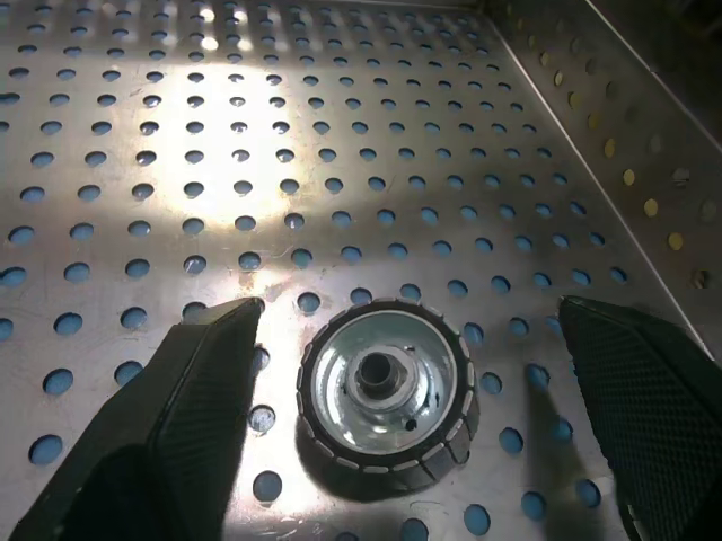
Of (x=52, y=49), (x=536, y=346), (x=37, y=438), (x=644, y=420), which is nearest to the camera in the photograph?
(x=644, y=420)

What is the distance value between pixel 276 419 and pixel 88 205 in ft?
0.29

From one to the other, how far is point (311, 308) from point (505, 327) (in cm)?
5.5

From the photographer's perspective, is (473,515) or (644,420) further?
(473,515)

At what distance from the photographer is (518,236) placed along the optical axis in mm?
148

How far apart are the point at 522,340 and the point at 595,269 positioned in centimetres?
4.2

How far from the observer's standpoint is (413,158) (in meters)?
0.16

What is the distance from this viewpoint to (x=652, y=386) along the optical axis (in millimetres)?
70

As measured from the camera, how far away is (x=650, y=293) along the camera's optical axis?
14.3cm

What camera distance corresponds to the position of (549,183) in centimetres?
16.6

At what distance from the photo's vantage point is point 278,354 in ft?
0.37

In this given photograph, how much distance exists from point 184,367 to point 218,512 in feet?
0.10

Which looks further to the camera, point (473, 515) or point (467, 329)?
point (467, 329)

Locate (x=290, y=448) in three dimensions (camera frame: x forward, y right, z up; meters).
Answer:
(0.101, -0.016, -0.040)

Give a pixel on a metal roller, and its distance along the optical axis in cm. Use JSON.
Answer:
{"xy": [387, 393], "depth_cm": 8.8}

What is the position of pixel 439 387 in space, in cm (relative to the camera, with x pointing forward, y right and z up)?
(9.1, 1.6, -2.4)

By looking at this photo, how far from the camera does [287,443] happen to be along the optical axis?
0.332 ft

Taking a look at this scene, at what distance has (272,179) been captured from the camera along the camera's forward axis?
5.78 inches
